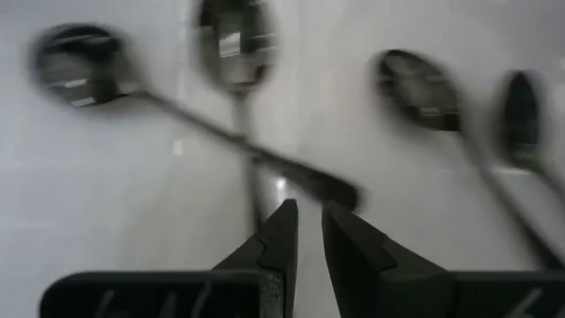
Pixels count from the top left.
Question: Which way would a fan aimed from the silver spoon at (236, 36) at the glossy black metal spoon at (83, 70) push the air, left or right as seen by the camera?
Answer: left

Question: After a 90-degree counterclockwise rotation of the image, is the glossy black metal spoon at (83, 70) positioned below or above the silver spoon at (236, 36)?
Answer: below

